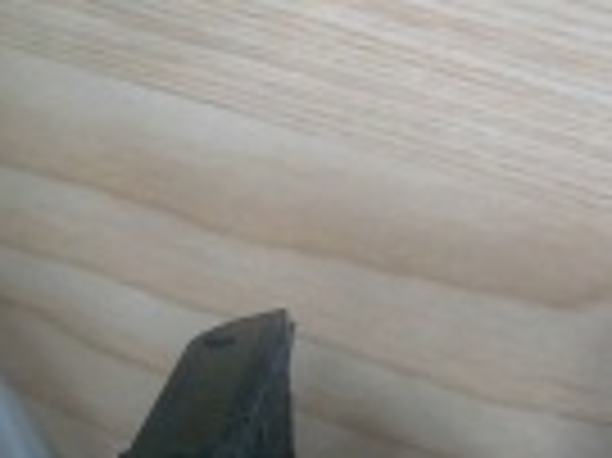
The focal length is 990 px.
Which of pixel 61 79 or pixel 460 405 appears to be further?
pixel 61 79

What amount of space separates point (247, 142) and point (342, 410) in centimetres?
4.4

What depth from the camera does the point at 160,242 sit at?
136 millimetres

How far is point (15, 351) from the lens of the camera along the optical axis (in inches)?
5.10

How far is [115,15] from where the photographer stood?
161mm

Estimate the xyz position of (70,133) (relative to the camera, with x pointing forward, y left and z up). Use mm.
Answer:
(149, 34, 13)

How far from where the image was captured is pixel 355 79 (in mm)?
147

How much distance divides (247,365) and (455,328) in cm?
4.2

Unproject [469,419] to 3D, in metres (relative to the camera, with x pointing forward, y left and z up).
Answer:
(0.115, -0.020, -0.023)

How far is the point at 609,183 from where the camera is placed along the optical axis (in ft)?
0.429

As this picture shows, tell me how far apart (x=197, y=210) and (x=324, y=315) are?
25 millimetres

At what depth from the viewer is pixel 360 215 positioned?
0.134 metres

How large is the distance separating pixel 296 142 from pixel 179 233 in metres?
0.021

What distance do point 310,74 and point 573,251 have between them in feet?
0.157

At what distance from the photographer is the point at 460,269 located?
12.7 cm

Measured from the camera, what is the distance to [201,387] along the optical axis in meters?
0.083

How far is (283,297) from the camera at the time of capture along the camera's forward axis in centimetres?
12.8

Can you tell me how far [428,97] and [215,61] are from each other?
0.108 ft

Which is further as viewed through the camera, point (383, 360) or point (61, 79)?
point (61, 79)

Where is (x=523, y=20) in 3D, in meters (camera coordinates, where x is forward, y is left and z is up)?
(0.149, -0.033, 0.031)
